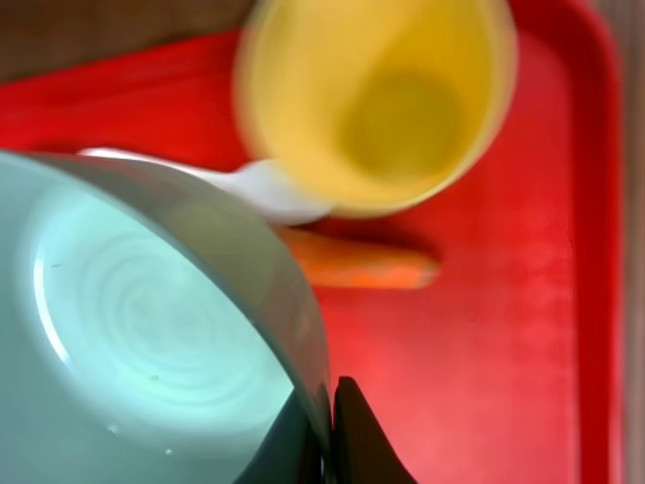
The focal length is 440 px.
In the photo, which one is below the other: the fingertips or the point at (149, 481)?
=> The point at (149, 481)
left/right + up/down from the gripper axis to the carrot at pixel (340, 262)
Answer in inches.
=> 0.2 to the right and 0.9 down
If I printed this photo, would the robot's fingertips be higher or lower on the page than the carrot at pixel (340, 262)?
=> Lower
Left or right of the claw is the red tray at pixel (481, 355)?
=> right
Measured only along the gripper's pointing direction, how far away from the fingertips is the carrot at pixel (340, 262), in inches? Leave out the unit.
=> 4.1
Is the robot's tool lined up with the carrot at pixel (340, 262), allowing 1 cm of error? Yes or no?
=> No
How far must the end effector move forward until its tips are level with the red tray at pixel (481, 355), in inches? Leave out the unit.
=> 3.5
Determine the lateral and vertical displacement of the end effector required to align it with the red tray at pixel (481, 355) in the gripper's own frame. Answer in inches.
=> 2.8 to the right and 2.5 down
